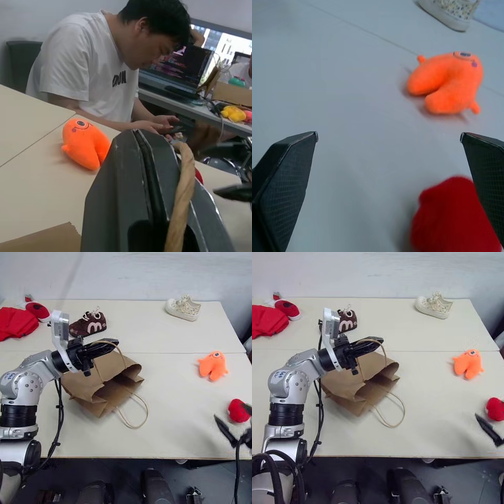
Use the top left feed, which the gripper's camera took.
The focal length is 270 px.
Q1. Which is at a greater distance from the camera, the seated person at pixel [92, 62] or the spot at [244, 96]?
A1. Farther: the spot at [244, 96]

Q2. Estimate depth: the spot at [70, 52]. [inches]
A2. Its depth is about 30.6 in.

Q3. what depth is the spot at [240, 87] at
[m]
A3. Maybe 1.376 m.

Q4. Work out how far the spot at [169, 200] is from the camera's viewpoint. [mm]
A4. Looks like 62 mm.

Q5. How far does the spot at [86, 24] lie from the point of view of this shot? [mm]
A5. The camera is 814 mm from the spot at [86, 24].

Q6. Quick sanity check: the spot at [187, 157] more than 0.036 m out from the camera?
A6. Yes.

